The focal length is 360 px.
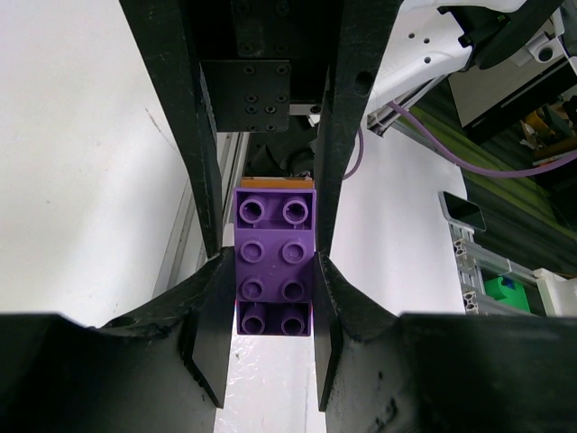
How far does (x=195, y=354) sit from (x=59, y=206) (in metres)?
0.39

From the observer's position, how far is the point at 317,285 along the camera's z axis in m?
0.12

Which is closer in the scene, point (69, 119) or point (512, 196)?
point (69, 119)

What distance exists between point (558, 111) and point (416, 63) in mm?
4971

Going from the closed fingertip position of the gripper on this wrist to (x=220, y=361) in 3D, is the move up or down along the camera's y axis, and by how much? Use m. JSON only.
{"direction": "down", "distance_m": 0.028}

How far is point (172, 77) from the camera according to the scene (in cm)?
13.1

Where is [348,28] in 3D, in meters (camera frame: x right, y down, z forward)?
(0.021, -0.068, 0.124)

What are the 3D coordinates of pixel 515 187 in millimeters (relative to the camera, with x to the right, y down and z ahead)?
(2182, -313, 3376)

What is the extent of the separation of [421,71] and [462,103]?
343.4 cm

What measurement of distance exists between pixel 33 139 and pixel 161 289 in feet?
0.75

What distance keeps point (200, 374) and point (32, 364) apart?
0.186 feet

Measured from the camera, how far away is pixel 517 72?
2.92 m

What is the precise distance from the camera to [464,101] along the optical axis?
332.6cm

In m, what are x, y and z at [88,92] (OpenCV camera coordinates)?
(-0.267, -0.170, 0.470)

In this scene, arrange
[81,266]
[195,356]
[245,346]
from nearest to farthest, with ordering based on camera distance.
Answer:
[195,356]
[81,266]
[245,346]

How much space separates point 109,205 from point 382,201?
49.0cm

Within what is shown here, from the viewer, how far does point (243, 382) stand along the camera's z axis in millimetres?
406

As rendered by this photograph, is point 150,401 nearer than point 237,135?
Yes

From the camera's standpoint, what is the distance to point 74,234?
385mm

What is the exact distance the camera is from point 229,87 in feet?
0.55

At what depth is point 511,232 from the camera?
2.91 m

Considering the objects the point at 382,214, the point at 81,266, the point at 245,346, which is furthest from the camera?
the point at 382,214

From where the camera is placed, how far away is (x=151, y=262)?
417mm

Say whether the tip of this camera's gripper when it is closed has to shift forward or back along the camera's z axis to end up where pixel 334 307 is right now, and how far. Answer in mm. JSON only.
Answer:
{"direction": "back", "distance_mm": 62}

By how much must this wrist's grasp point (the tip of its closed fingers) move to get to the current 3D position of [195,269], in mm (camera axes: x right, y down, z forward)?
(-111, 46, 295)

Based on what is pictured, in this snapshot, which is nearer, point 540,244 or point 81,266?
point 81,266

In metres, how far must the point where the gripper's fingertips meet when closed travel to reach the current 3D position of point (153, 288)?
0.30
